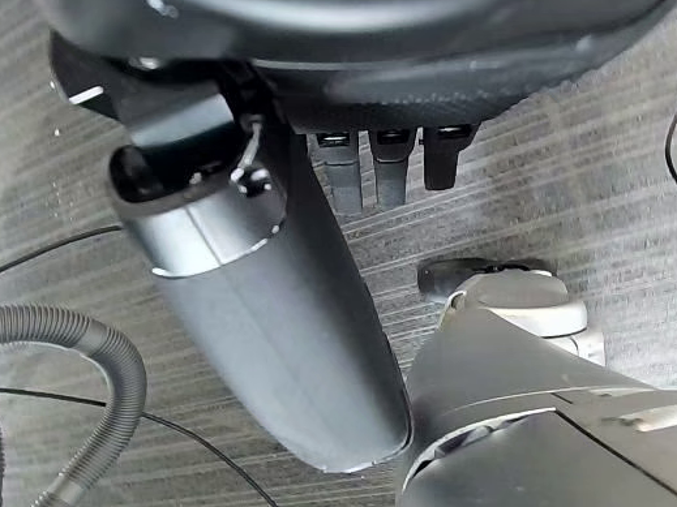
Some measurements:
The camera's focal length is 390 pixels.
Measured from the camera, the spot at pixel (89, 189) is 77.7 centimetres away.
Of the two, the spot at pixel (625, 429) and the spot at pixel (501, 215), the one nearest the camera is the spot at pixel (625, 429).
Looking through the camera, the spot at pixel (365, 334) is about 7.7 centimetres away.
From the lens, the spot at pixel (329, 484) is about 64.7 centimetres away.
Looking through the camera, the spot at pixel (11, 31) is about 83.3 centimetres away.
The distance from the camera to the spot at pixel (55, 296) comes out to 80.6 centimetres.
